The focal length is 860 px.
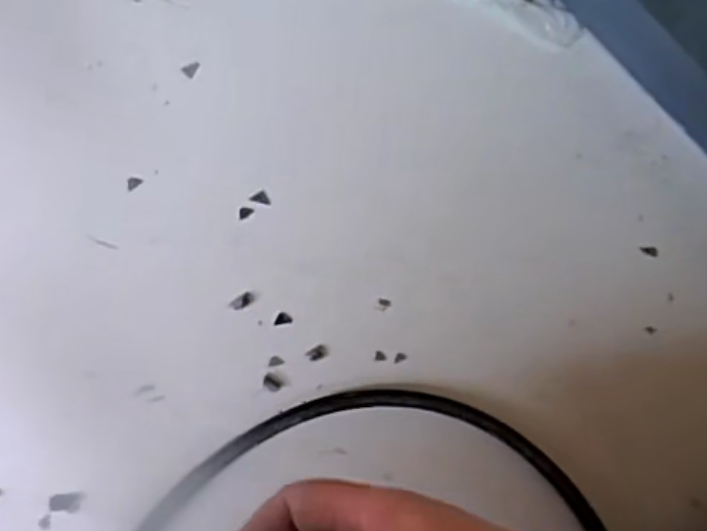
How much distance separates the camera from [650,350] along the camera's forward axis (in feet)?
1.516

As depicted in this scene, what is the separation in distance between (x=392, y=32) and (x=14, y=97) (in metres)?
0.189

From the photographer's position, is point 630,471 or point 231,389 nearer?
point 231,389

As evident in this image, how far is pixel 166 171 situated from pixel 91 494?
0.159 meters

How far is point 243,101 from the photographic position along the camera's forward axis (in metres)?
0.421

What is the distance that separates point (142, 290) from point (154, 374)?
4.1cm

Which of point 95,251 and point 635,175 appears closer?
point 95,251

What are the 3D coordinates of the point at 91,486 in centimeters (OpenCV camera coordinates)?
(-12.6, 10.5, 40.6)

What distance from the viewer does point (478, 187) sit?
444 mm

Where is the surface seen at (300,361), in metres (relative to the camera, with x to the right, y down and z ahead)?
(-0.026, 0.047, 0.423)

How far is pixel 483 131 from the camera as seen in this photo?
442 millimetres

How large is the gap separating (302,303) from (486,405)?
0.107m

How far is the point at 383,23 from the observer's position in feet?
1.413

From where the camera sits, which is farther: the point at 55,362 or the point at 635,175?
the point at 635,175

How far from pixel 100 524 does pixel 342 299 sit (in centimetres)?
15.8

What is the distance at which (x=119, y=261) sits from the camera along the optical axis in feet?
1.341

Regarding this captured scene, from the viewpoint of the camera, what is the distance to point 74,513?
1.325 feet

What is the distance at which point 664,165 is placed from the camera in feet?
1.519

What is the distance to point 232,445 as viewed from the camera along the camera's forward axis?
0.416m

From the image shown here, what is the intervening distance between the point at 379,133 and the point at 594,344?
0.515 feet

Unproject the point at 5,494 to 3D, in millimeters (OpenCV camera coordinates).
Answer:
(-164, 107, 397)
